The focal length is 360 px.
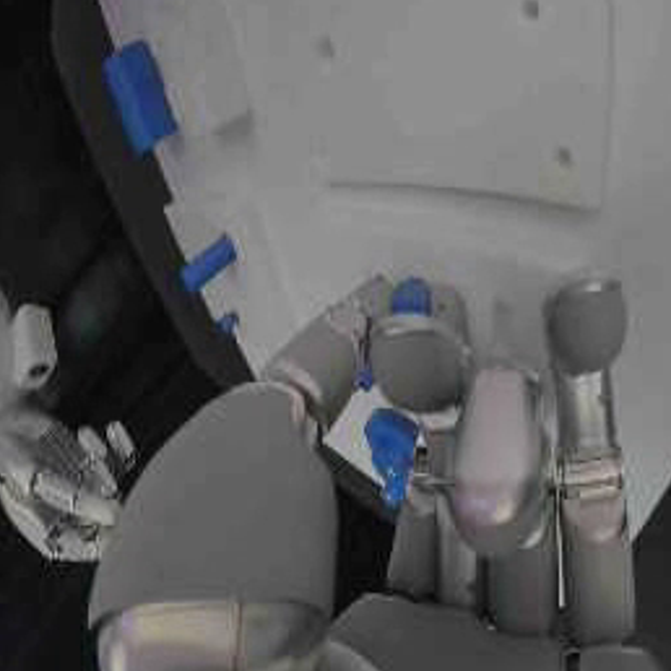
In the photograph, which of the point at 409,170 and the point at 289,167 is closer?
the point at 409,170

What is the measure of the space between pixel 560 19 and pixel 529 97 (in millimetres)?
19

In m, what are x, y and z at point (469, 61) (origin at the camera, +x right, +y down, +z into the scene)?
(0.034, -0.061, 0.083)

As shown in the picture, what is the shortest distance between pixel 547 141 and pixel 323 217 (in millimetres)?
111

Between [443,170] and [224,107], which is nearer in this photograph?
[443,170]

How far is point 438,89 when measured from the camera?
0.309 ft

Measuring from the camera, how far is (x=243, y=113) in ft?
0.540

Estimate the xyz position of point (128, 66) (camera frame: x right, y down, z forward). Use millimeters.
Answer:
(-137, -143, 192)

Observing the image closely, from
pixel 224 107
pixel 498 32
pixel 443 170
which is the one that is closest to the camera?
pixel 498 32

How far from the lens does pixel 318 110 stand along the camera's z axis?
0.438 feet

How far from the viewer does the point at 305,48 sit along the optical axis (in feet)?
0.405

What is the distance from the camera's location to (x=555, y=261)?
9.8 centimetres

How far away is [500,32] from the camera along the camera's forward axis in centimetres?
7.3

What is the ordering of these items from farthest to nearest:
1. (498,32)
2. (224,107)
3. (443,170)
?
(224,107)
(443,170)
(498,32)

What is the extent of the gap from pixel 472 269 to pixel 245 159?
0.456ft

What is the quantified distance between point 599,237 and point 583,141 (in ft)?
0.089

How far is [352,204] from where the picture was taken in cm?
15.4

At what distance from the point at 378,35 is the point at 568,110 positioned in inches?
2.34

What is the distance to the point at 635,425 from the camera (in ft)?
0.331

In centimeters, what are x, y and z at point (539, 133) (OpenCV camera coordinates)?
(5.2, -4.4, 7.9)

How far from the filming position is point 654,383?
90 mm

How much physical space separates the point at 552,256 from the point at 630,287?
27 mm

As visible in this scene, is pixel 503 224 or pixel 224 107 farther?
pixel 224 107
